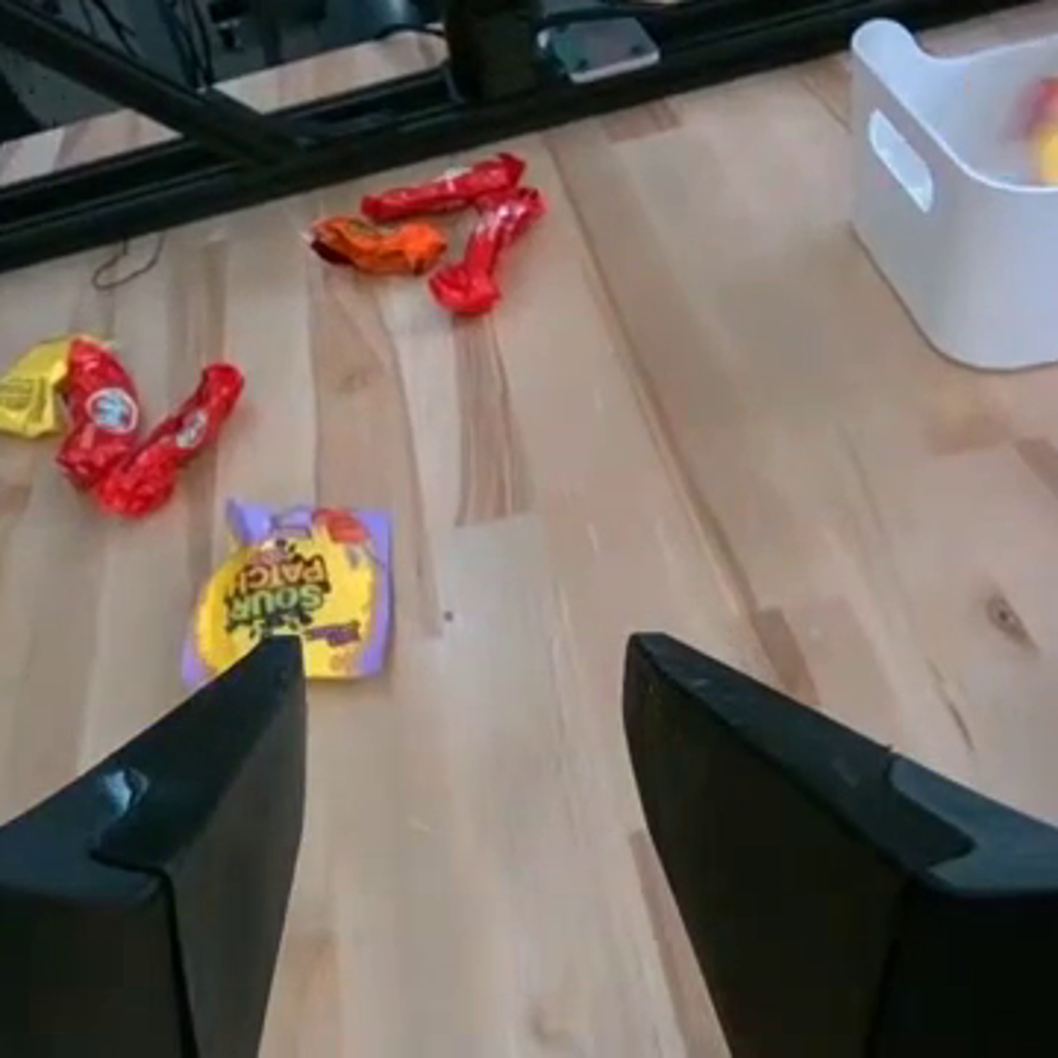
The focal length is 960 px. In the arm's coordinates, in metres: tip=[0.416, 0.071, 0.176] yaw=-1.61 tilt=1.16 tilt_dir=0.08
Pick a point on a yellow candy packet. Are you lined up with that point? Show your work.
Yellow candy packet: at (304, 583)
Where the gripper would land, going straight down: below the image
Gap right in the image ≈ -0.087 m
Gap up in the image ≈ 0.163 m
Image right, in the arm's axes = (cos(yaw), sin(yaw)) = (cos(-1.61), sin(-1.61)) = (-0.039, -0.999)
Image up, in the arm's axes = (-sin(yaw), cos(yaw)) = (0.999, -0.039)
Move = gap right · image right + gap up · image up = -0.087 · (-0.039, -0.999) + 0.163 · (0.999, -0.039) = (0.166, 0.081) m
Target = tip + move = (0.416, 0.071) + (0.166, 0.081) = (0.582, 0.152) m
Length of the move = √(0.166² + 0.081²) = 0.185 m
Lined up (within 0.02 m)? 0.185 ≥ 0.02, so no
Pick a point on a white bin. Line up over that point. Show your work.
White bin: at (1041, 274)
Where the gripper would land, going straight down: below the image
Gap right in the image ≈ 0.176 m
Gap up in the image ≈ 0.217 m
Image right, in the arm's axes = (cos(yaw), sin(yaw)) = (cos(-1.61), sin(-1.61)) = (-0.039, -0.999)
Image up, in the arm's axes = (-sin(yaw), cos(yaw)) = (0.999, -0.039)
Move = gap right · image right + gap up · image up = 0.176 · (-0.039, -0.999) + 0.217 · (0.999, -0.039) = (0.210, -0.184) m
Target = tip + move = (0.416, 0.071) + (0.210, -0.184) = (0.626, -0.113) m
Length of the move = √(0.210² + (-0.184)²) = 0.279 m
Lined up to begin with (within 0.02 m)? 0.279 ≥ 0.02, so no
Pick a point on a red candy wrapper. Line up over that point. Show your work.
Red candy wrapper: at (468, 292)
Where the gripper would land, going straight down: below the image
Gap right in the image ≈ -0.019 m
Gap up in the image ≈ 0.324 m
Image right, in the arm's axes = (cos(yaw), sin(yaw)) = (cos(-1.61), sin(-1.61)) = (-0.039, -0.999)
Image up, in the arm's axes = (-sin(yaw), cos(yaw)) = (0.999, -0.039)
Move = gap right · image right + gap up · image up = -0.019 · (-0.039, -0.999) + 0.324 · (0.999, -0.039) = (0.324, 0.006) m
Target = tip + move = (0.416, 0.071) + (0.324, 0.006) = (0.740, 0.077) m
Length of the move = √(0.324² + 0.006²) = 0.324 m
Lined up to begin with (within 0.02 m)? 0.324 ≥ 0.02, so no
